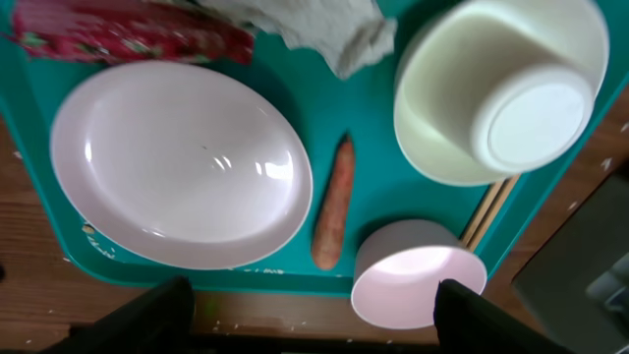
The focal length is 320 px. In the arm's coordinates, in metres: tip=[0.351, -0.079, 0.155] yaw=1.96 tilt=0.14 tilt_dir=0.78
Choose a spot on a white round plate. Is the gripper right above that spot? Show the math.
White round plate: pixel (182, 165)
Going straight down, the gripper lands at: (303, 101)
Gap right in the picture ≈ -0.094 m
Gap up in the picture ≈ -0.050 m
Picture right, in the arm's axes = (cos(yaw), sin(yaw)) = (cos(1.96), sin(1.96)) = (-0.379, 0.925)
Picture up, in the arm's axes = (-sin(yaw), cos(yaw)) = (-0.925, -0.379)
Move = gap right * picture right + gap up * picture up = -0.094 * (-0.379, 0.925) + (-0.050) * (-0.925, -0.379) = (0.082, -0.068) m
Target = tip + move = (0.351, -0.079) + (0.082, -0.068) = (0.433, -0.147) m
Distance to move = sqrt(0.082^2 + (-0.068)^2) = 0.107 m
Lined up (within 0.02 m)? 0.107 >= 0.02, so no
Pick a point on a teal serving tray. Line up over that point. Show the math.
Teal serving tray: pixel (328, 106)
Going straight down, the gripper lands at: (303, 101)
Gap right in the picture ≈ 0.019 m
Gap up in the picture ≈ -0.004 m
Picture right, in the arm's axes = (cos(yaw), sin(yaw)) = (cos(1.96), sin(1.96)) = (-0.379, 0.925)
Picture up, in the arm's axes = (-sin(yaw), cos(yaw)) = (-0.925, -0.379)
Move = gap right * picture right + gap up * picture up = 0.019 * (-0.379, 0.925) + (-0.004) * (-0.925, -0.379) = (-0.004, 0.019) m
Target = tip + move = (0.351, -0.079) + (-0.004, 0.019) = (0.347, -0.060) m
Distance to move = sqrt((-0.004)^2 + 0.019^2) = 0.019 m
Already lined up (within 0.02 m)? 0.019 < 0.02, so yes
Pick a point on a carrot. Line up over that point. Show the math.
Carrot: pixel (332, 216)
Going straight down, the gripper lands at: (303, 101)
Gap right in the picture ≈ 0.023 m
Gap up in the picture ≈ -0.091 m
Picture right, in the arm's axes = (cos(yaw), sin(yaw)) = (cos(1.96), sin(1.96)) = (-0.379, 0.925)
Picture up, in the arm's axes = (-sin(yaw), cos(yaw)) = (-0.925, -0.379)
Move = gap right * picture right + gap up * picture up = 0.023 * (-0.379, 0.925) + (-0.091) * (-0.925, -0.379) = (0.075, 0.056) m
Target = tip + move = (0.351, -0.079) + (0.075, 0.056) = (0.426, -0.023) m
Distance to move = sqrt(0.075^2 + 0.056^2) = 0.094 m
Already lined up (within 0.02 m)? 0.094 >= 0.02, so no
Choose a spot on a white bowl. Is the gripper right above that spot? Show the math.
White bowl: pixel (437, 259)
Going straight down, the gripper lands at: (303, 101)
Gap right in the picture ≈ 0.136 m
Gap up in the picture ≈ -0.168 m
Picture right, in the arm's axes = (cos(yaw), sin(yaw)) = (cos(1.96), sin(1.96)) = (-0.379, 0.925)
Picture up, in the arm's axes = (-sin(yaw), cos(yaw)) = (-0.925, -0.379)
Move = gap right * picture right + gap up * picture up = 0.136 * (-0.379, 0.925) + (-0.168) * (-0.925, -0.379) = (0.104, 0.189) m
Target = tip + move = (0.351, -0.079) + (0.104, 0.189) = (0.455, 0.110) m
Distance to move = sqrt(0.104^2 + 0.189^2) = 0.216 m
Lined up (within 0.02 m)? 0.216 >= 0.02, so no
